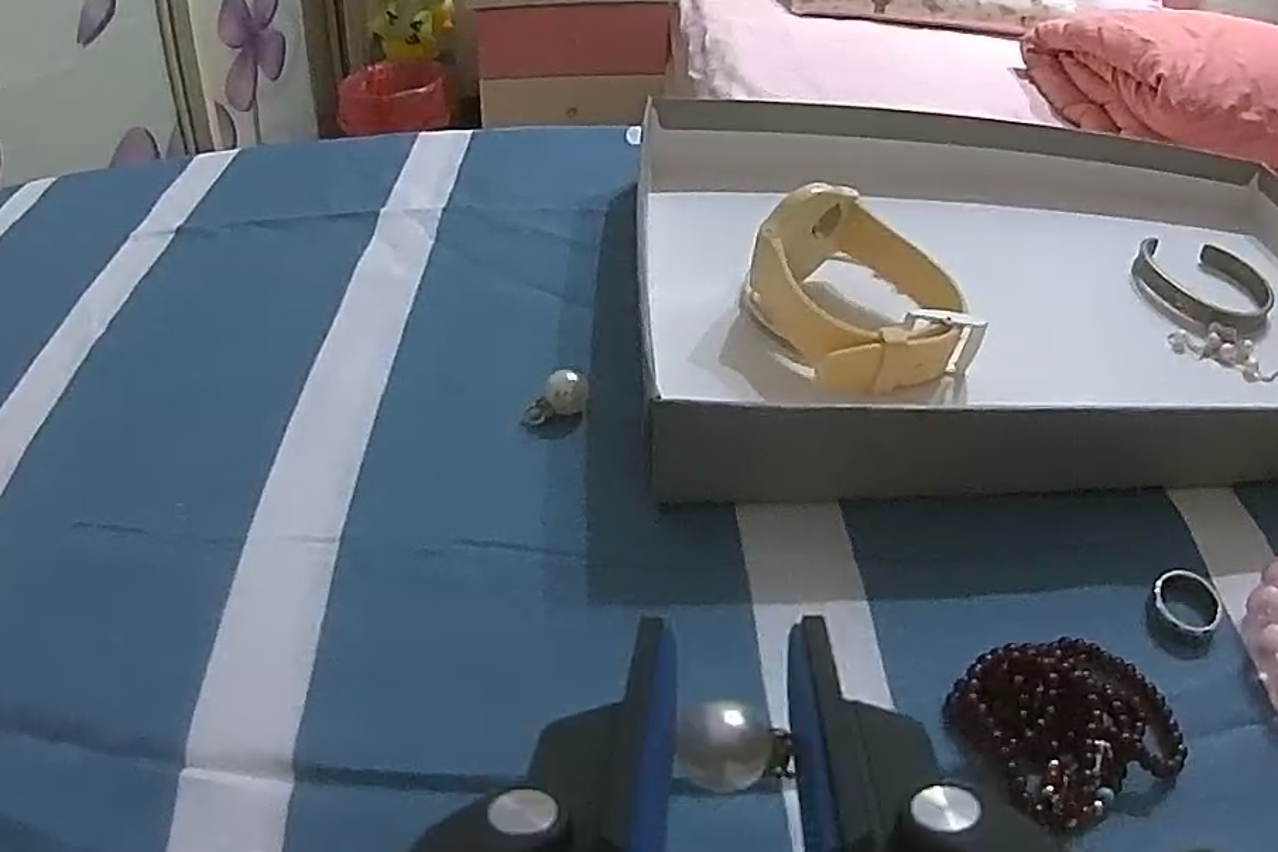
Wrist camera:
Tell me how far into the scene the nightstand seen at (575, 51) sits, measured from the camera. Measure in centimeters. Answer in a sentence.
The camera is 178 centimeters from the nightstand seen at (575, 51).
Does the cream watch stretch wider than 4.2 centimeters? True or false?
true
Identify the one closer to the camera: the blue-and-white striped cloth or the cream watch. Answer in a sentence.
The blue-and-white striped cloth sits closer.
